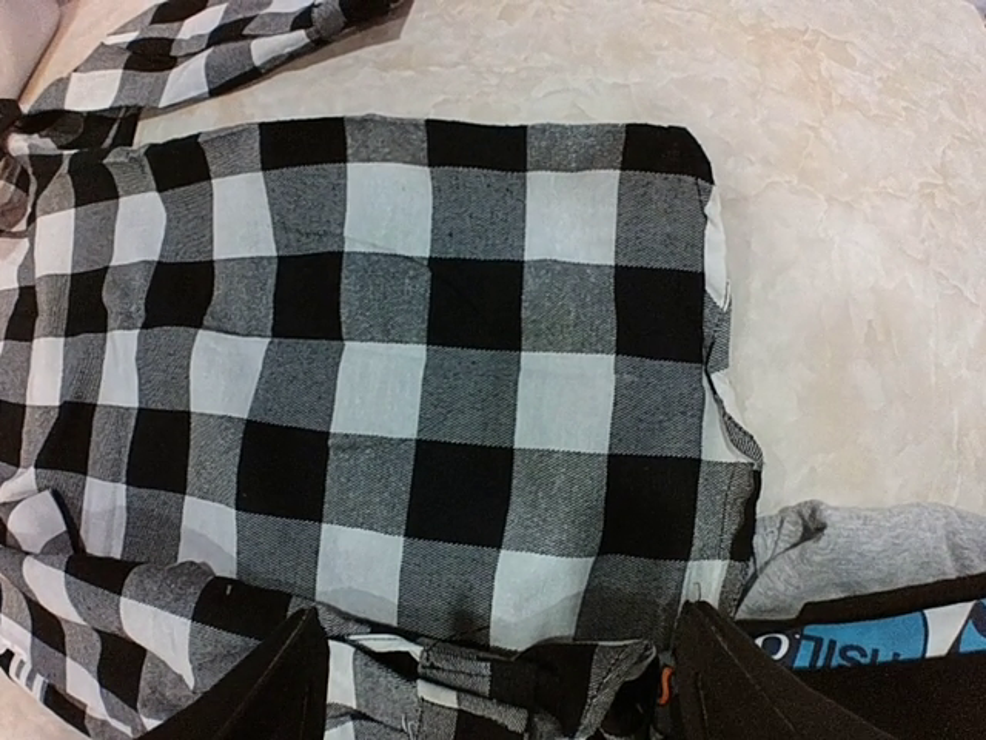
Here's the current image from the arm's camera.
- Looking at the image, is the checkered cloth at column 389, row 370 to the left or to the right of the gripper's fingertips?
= left
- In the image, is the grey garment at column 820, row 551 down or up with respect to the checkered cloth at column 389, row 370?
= down
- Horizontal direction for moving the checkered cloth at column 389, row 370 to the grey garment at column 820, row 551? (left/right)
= right
